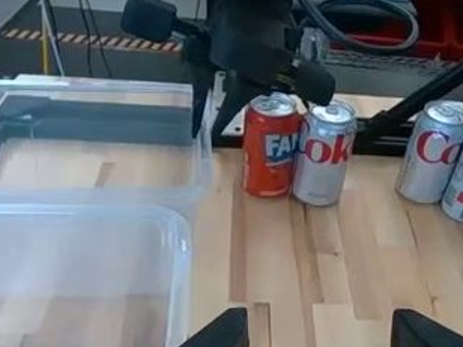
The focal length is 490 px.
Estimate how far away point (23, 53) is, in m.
2.72
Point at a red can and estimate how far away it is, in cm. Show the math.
Location: (271, 120)
Endpoints: (244, 143), (295, 147)
Apparent size = √((295 - 244)² + (147 - 143)²) = 51 px
Actual size ≈ 6.1 cm
Depth = focal length · actual size / apparent size = 490 · 6.1 / 51 = 58.6 cm
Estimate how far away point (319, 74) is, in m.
0.45
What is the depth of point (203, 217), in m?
0.59
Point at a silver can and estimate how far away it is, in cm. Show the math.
Location: (328, 128)
Endpoints: (299, 149), (349, 156)
Apparent size = √((349 - 299)² + (156 - 149)²) = 50 px
Actual size ≈ 6.0 cm
Depth = focal length · actual size / apparent size = 490 · 6.0 / 50 = 58.8 cm
